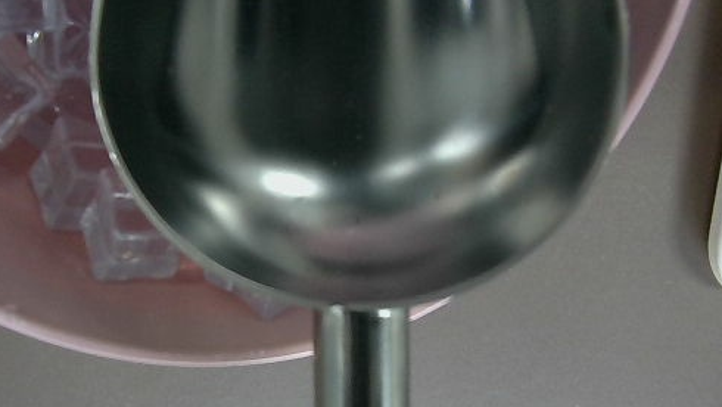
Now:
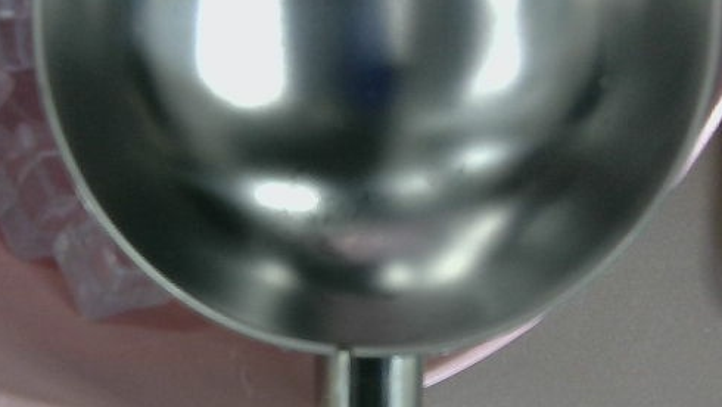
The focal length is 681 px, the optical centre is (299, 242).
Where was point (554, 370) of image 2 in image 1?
[528, 313]
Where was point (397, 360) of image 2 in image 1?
moved
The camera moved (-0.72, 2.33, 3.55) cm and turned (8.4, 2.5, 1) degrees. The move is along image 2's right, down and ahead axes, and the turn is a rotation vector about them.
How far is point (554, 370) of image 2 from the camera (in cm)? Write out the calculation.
Same point in image 1: (528, 313)
Lens distortion: small
Without the rotation = (528, 313) rotated by (-8.4, -2.5, -1) degrees = (503, 411)
Shift in x = 503 - 554 = -51 px
Pixels from centre = 503 - 299 = 204 px
Depth = (focal length * move right - pixels from centre * move ahead) / shift = (681 * (-0.72) - 204 * 3.55) / (-51) = (-490.32 - 724.2) / (-51) = -1214.52 / (-51) = 23.8 cm
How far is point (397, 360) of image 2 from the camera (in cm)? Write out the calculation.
Same point in image 1: it moved, so can't triangulate
Depth ≈ 9.8 cm
